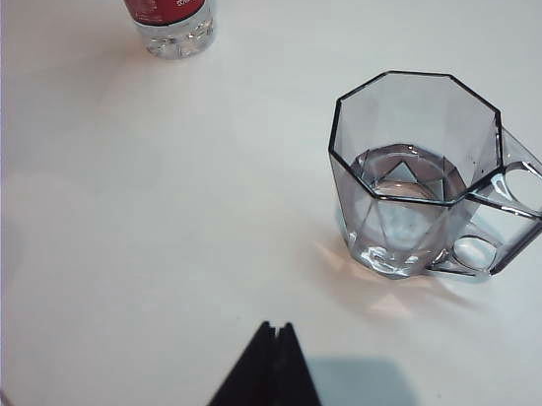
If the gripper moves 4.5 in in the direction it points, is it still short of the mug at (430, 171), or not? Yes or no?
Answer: yes
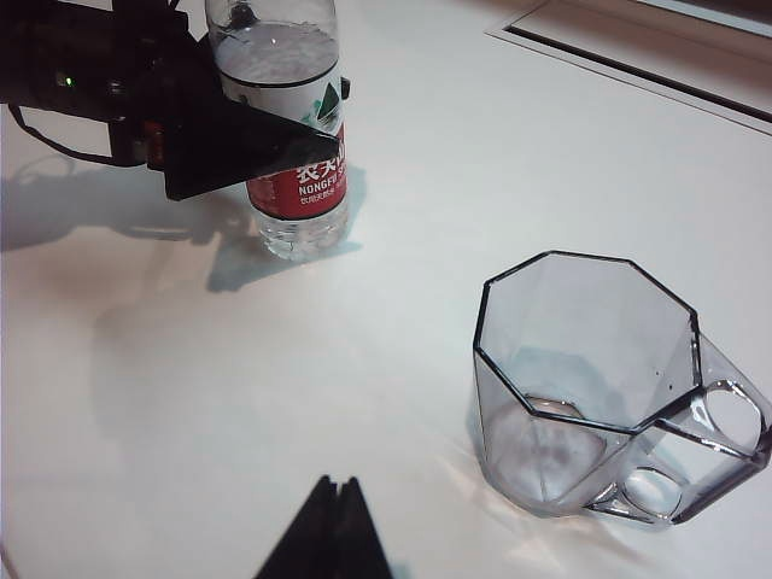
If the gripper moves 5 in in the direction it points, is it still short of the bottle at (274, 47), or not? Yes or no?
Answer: yes
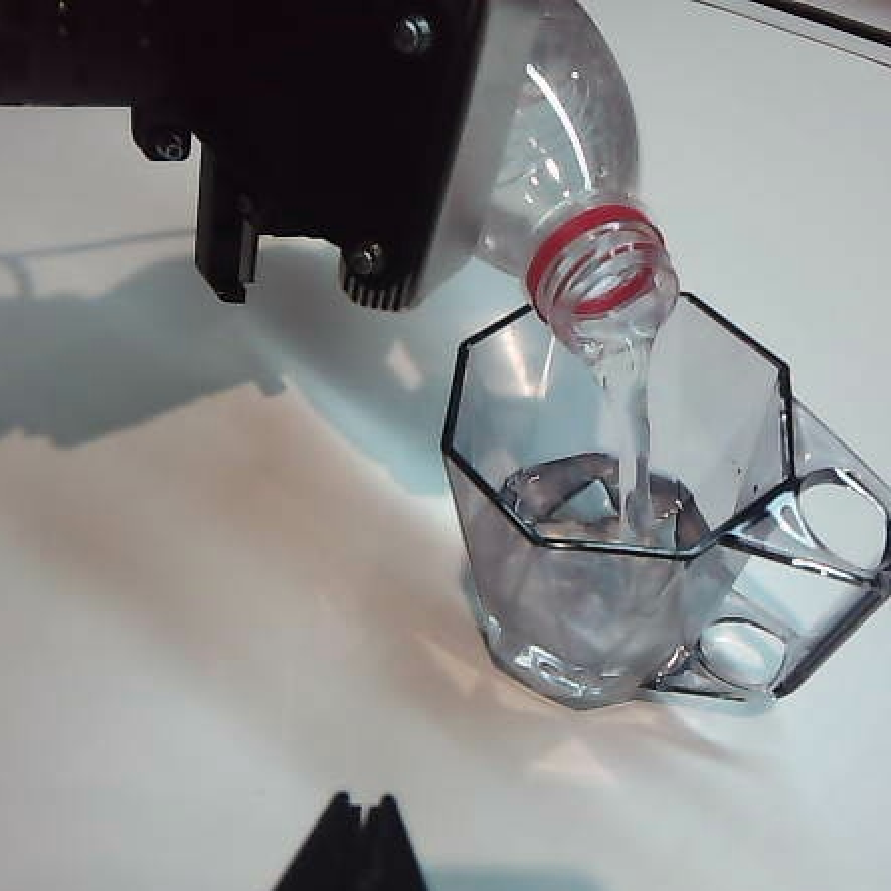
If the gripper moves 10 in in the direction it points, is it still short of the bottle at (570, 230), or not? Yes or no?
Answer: no
